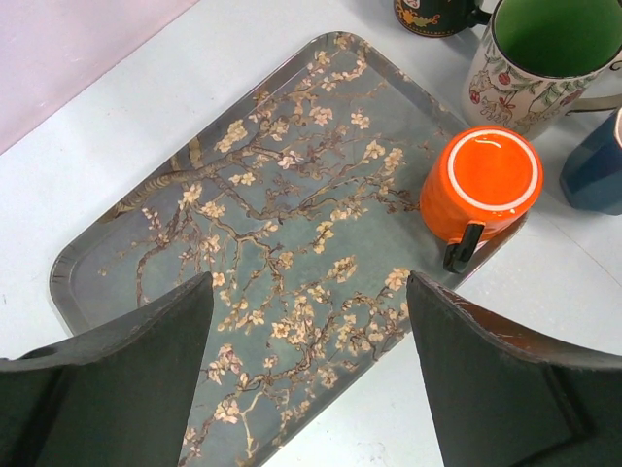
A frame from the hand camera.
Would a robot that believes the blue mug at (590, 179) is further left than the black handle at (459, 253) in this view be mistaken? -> Yes
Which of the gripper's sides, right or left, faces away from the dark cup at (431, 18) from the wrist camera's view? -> Left
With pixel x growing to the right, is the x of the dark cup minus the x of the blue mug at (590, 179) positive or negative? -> Negative
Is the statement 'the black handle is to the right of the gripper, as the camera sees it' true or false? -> True
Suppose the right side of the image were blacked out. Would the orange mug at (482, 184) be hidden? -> Yes
